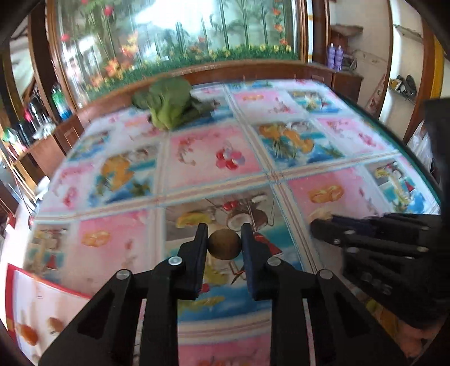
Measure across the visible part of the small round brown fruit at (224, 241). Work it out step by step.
Actual size ≈ 2.0 cm
Opposite edges: (224, 228), (224, 260)
Size in pixels = 260 − 228 = 32 px
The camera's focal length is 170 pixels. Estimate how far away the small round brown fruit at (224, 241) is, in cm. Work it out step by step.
Distance = focal length × actual size ÷ size in pixels = 170 × 2.0 ÷ 32 = 10.6 cm
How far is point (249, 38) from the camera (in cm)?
87.1
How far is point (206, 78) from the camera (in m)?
0.955
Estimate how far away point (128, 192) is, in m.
0.210
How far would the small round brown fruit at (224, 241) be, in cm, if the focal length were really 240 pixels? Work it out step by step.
Distance = focal length × actual size ÷ size in pixels = 240 × 2.0 ÷ 32 = 15.0 cm
